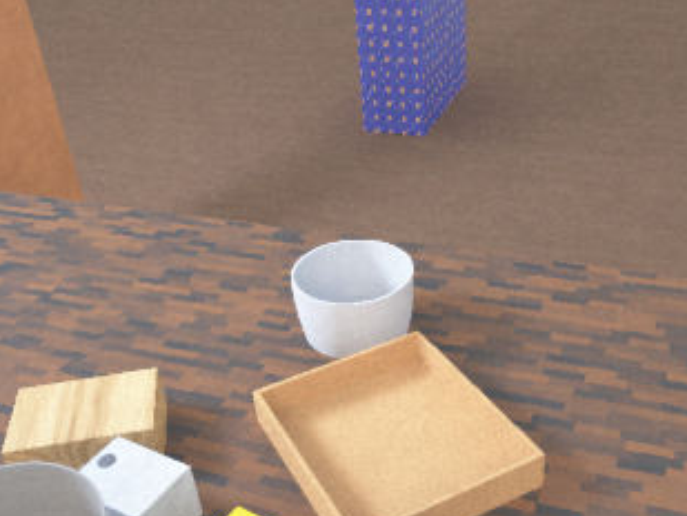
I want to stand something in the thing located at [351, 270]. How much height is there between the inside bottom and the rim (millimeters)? 67 millimeters
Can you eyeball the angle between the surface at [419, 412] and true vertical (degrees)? 90 deg
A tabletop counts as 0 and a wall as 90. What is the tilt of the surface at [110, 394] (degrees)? 0 deg
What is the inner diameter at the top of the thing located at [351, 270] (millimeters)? 121 millimeters
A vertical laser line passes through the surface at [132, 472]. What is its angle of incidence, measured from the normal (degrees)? 0 deg
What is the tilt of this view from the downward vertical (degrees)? 59 deg
